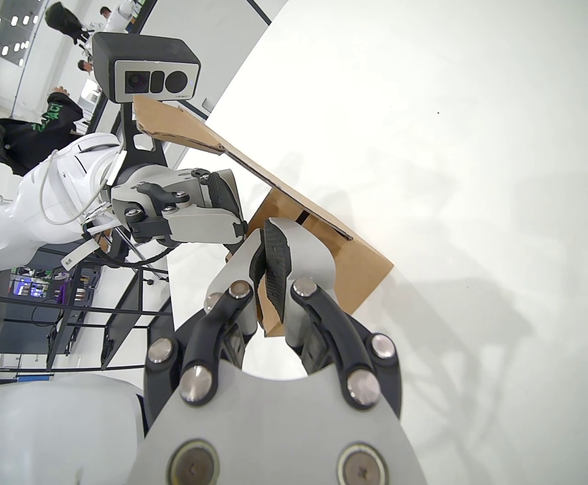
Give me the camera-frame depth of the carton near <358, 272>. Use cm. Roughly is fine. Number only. 15
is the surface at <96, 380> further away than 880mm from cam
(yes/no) No
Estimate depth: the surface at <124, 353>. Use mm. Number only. 2127
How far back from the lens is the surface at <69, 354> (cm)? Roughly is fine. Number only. 354
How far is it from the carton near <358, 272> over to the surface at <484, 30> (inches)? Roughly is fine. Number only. 10
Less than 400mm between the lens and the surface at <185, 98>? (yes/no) Yes
